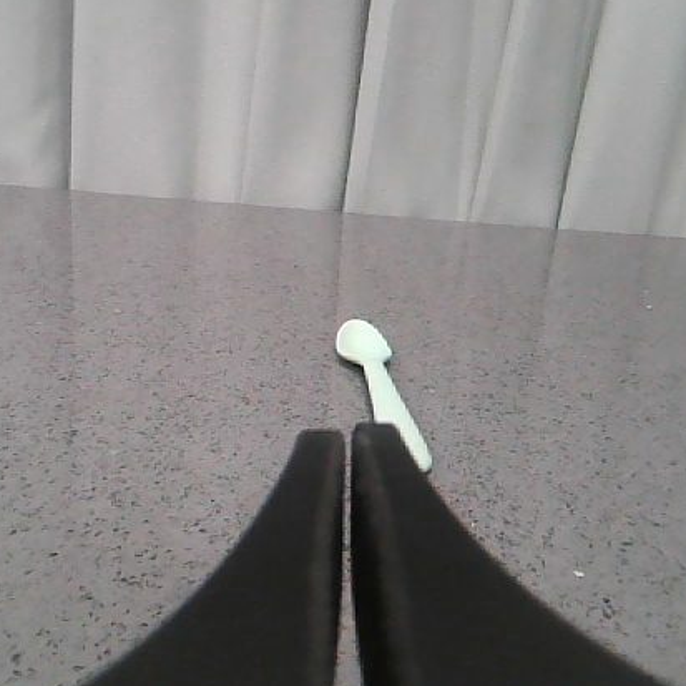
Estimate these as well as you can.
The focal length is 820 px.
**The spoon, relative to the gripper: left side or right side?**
right

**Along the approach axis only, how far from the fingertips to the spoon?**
13.0 inches

